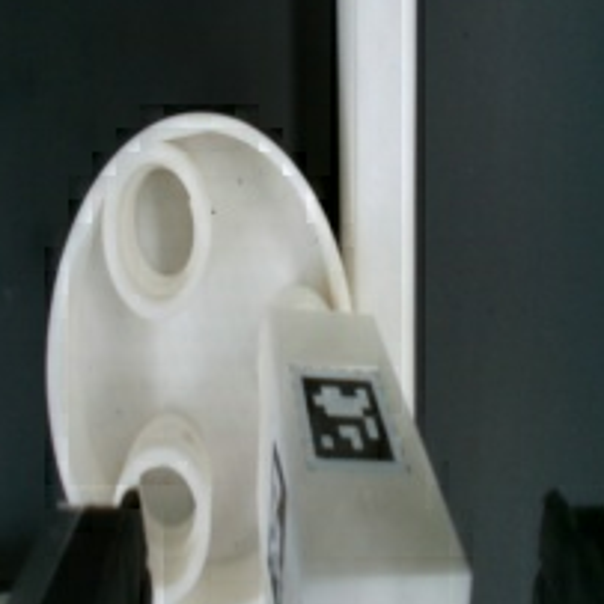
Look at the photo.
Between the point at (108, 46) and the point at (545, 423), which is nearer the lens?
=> the point at (108, 46)
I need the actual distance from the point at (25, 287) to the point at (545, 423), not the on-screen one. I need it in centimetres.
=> around 21.9 centimetres
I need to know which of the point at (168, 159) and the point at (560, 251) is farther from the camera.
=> the point at (560, 251)
